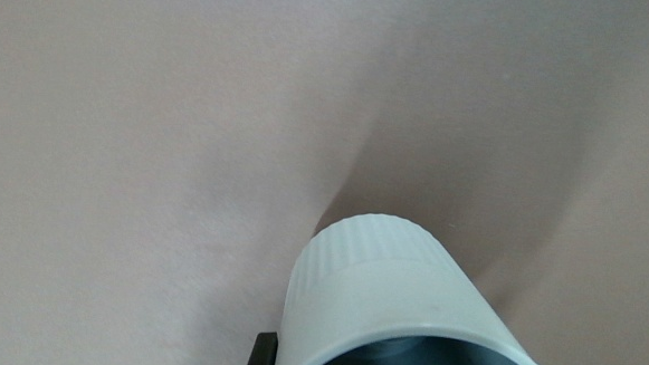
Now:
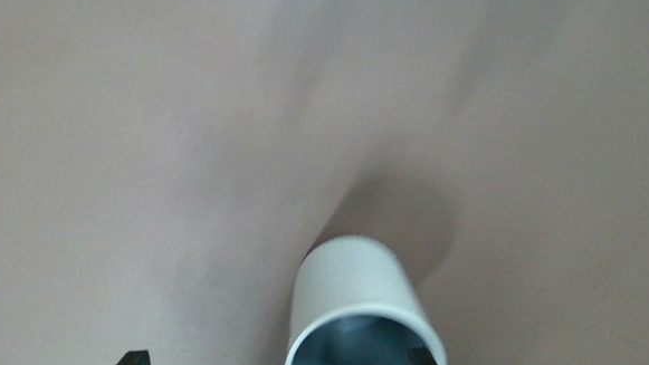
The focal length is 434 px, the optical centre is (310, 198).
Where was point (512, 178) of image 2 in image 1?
[603, 106]
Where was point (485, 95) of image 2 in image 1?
out of view
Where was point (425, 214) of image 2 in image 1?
[460, 159]
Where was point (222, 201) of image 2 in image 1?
[167, 125]
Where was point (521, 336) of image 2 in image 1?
[598, 359]
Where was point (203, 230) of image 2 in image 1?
[141, 167]
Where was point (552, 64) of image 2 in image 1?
out of view
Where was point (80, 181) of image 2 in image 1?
out of view
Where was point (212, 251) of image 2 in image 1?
[153, 198]
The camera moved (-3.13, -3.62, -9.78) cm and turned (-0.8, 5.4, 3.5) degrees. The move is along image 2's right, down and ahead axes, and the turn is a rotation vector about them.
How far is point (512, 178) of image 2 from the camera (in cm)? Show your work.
Same point in image 1: (603, 106)
Lens distortion: small
Without the rotation = (603, 106) rotated by (0.8, -5.4, -3.5) degrees = (542, 89)
Shift in y = 89 - 178 = -89 px
Pixels from centre = 89 - 198 = -109 px
Depth = (focal length × move down - pixels from centre × move ahead) / shift = (434 × (-3.62) - (-109) × (-9.78)) / (-89) = (-1571.08 - 1066.02) / (-89) = -2637.1 / (-89) = 29.6 cm
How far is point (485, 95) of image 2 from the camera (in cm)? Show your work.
Same point in image 1: out of view, so can't triangulate
Estimated depth ≈ 27.7 cm
